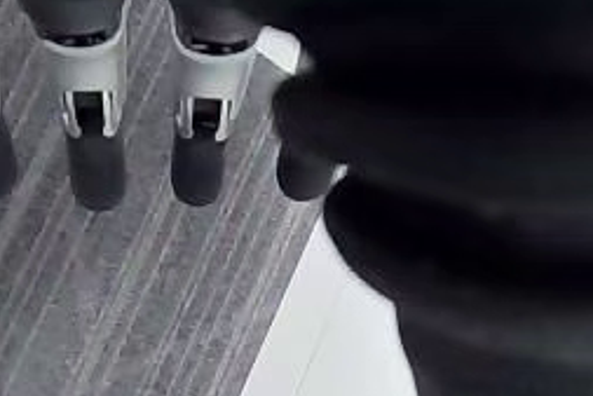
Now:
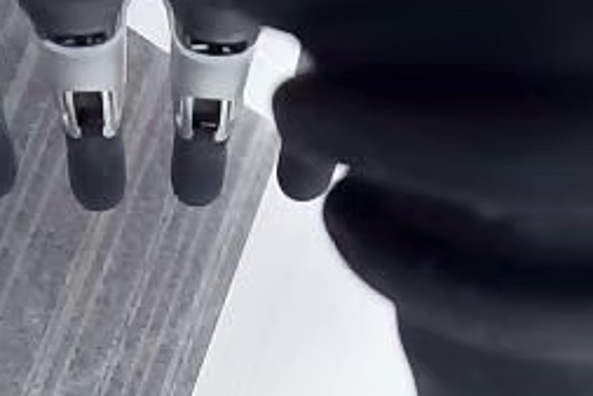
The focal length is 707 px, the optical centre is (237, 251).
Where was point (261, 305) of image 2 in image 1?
[319, 304]
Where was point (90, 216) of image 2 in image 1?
[149, 204]
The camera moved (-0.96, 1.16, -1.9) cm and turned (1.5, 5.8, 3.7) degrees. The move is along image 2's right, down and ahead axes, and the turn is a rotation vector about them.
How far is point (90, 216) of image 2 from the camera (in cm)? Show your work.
Same point in image 1: (149, 204)
Lens distortion: small
Corrected for the turn = (149, 204) rotated by (-1.5, -5.8, -3.7) degrees = (73, 230)
Disparity in x = 73 - 90 = -17 px
Pixels from centre = 73 - 237 = -164 px
Depth = (focal length * move right - pixels from centre * move ahead) / disparity = (707 * (-0.96) - (-164) * (-1.9)) / (-17) = (-678.72 - 311.6) / (-17) = -990.32 / (-17) = 58.3 cm
